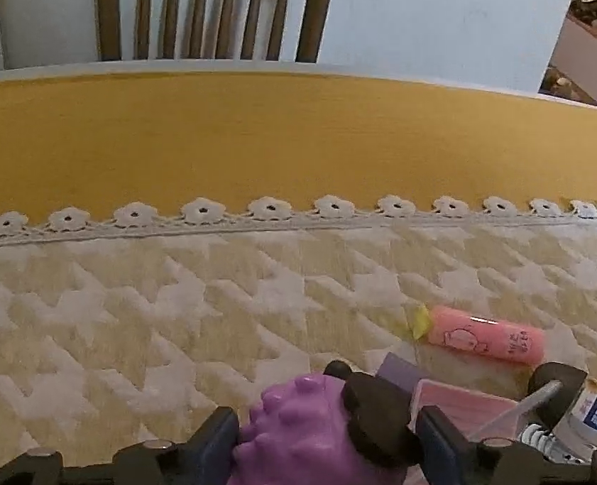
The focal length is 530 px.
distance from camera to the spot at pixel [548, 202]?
About 0.325 m from the camera.
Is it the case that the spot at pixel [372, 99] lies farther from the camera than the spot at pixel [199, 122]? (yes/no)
Yes
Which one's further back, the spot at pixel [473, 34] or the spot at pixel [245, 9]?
The spot at pixel [473, 34] is further away.
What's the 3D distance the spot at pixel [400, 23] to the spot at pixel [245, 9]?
approx 0.363 m
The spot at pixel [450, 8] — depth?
The camera is 1.093 m from the spot at pixel [450, 8].
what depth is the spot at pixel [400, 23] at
1.100 m, roughly.
